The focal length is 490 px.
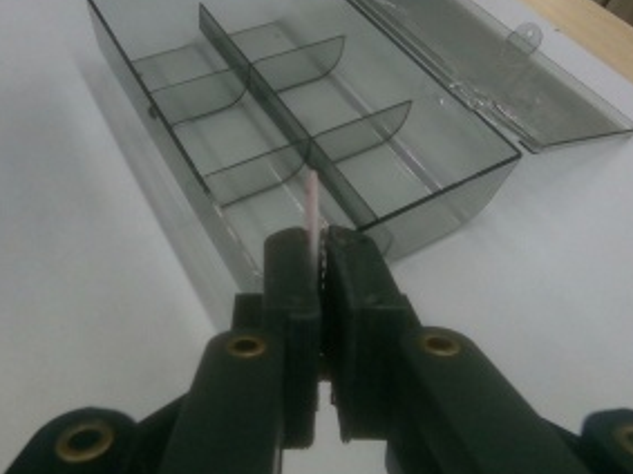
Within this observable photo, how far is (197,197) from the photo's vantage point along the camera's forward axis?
187mm

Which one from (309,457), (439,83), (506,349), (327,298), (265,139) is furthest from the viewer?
(265,139)

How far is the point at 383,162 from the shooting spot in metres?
0.251

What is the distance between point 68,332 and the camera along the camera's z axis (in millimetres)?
182

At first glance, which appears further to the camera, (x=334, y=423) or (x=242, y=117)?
(x=242, y=117)

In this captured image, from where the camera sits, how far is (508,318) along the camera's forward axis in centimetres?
21.3

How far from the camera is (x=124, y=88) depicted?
0.846 feet

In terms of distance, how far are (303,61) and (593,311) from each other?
186mm

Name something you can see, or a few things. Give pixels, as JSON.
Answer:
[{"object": "box", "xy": [303, 110]}, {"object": "thin pale pink stick", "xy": [309, 204]}]

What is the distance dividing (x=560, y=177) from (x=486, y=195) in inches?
2.82

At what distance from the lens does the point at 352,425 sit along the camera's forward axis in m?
0.078

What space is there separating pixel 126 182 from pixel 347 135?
10.8 centimetres

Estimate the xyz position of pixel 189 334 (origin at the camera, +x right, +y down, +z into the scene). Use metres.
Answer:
(-0.051, 0.038, 0.189)

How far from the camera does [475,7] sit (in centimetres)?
34.8

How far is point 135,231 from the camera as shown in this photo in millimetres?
211

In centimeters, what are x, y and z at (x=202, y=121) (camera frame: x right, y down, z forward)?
(-6.0, -6.1, 25.2)

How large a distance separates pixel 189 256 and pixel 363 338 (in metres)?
0.147
